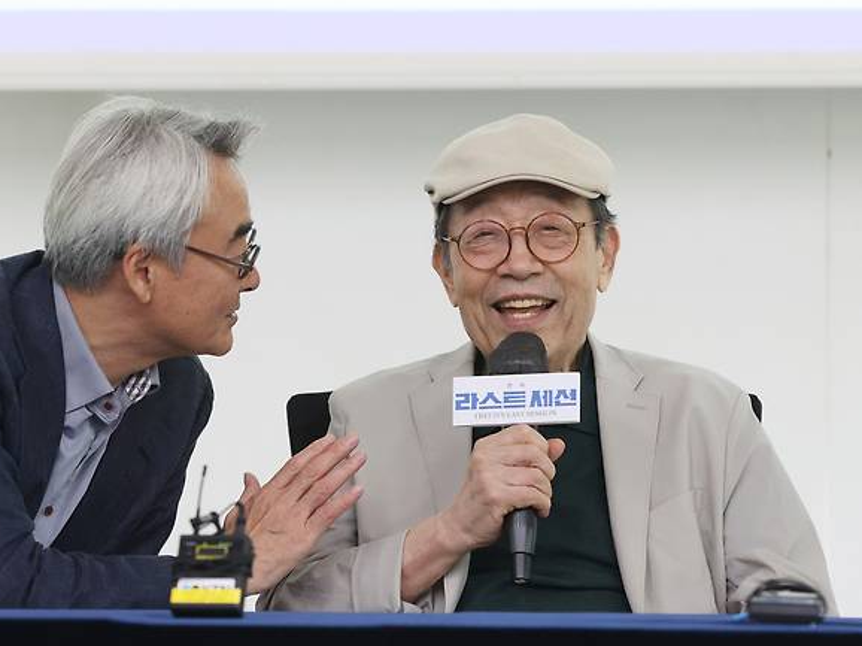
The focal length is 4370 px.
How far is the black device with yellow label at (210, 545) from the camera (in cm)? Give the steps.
Edges: (206, 465), (175, 616)
Physical span: about 12.8 cm
Span in the image = sqrt((206 - 175)^2 + (616 - 465)^2) = 154 px
Distance from the camera = focal length * physical span / span in the image = 4370 * 12.8 / 154 = 363.2 cm
